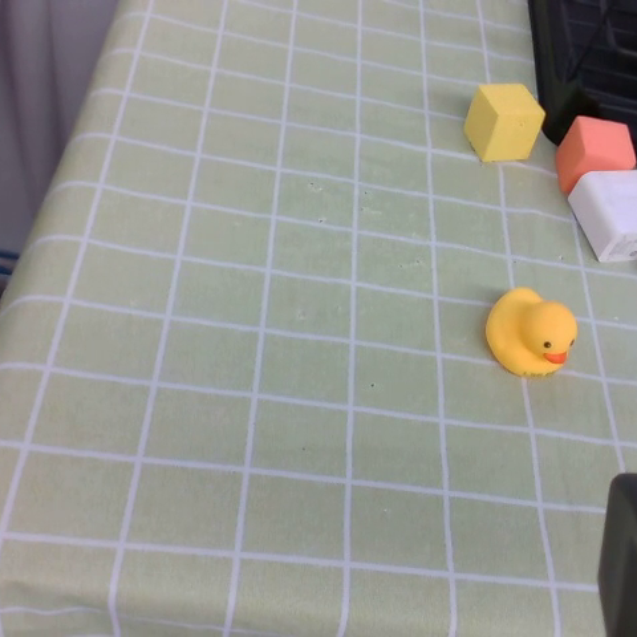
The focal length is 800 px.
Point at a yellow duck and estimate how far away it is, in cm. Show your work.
Pixel: (531, 332)
Opposite edges: (488, 315), (567, 353)
Apparent span = sqrt((567 - 488)^2 + (353 - 315)^2) = 88 px
Real span: about 4.8 cm
Distance = focal length * real span / apparent span = 800 * 4.8 / 88 = 43.6 cm
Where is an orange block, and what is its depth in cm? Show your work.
Pixel: (596, 145)
Opposite edges: (577, 117), (599, 170)
Apparent span = sqrt((599 - 577)^2 + (170 - 117)^2) = 57 px
Real span: about 3.9 cm
Distance = focal length * real span / apparent span = 800 * 3.9 / 57 = 54.7 cm
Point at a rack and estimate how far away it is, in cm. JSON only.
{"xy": [596, 82], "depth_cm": 56.8}
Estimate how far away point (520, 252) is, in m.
0.489
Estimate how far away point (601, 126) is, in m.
0.524
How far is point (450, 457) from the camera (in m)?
0.394
